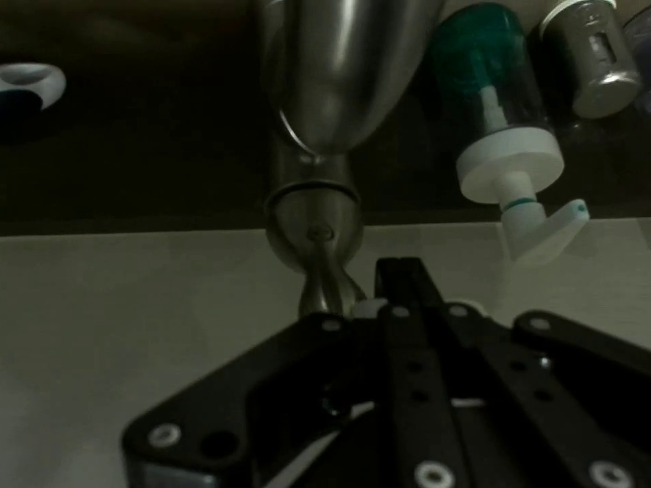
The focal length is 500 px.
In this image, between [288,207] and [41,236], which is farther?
[41,236]

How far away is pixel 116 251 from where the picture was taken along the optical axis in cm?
34.8

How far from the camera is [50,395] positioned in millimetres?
311

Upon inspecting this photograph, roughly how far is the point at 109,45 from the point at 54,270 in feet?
0.517

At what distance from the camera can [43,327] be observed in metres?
0.325

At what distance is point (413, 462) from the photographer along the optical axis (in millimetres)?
72

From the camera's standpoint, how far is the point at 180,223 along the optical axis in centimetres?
35.6

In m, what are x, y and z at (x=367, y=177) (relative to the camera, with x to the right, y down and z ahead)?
(0.032, -0.050, 0.373)

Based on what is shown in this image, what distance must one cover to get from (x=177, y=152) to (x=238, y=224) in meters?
0.072

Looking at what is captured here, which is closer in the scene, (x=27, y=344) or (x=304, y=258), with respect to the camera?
(x=304, y=258)

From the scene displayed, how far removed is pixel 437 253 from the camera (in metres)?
0.367

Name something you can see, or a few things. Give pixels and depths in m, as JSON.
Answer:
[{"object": "handle", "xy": [327, 281], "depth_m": 0.218}]

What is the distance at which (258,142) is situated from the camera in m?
0.374

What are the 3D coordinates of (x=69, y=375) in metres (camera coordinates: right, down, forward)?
(-0.165, 0.085, 0.316)

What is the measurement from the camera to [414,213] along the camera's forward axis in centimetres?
37.1

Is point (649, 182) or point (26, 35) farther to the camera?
point (649, 182)

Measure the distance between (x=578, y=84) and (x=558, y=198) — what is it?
95 millimetres
